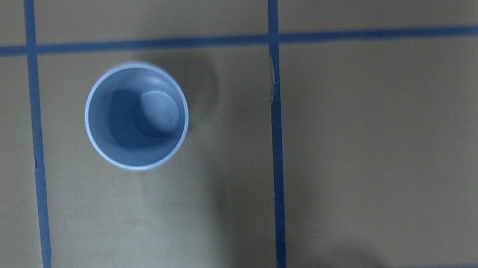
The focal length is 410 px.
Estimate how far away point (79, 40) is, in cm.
39.0
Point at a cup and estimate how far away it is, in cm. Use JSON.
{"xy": [135, 116], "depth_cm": 38.4}
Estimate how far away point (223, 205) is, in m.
0.40
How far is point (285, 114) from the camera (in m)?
0.39
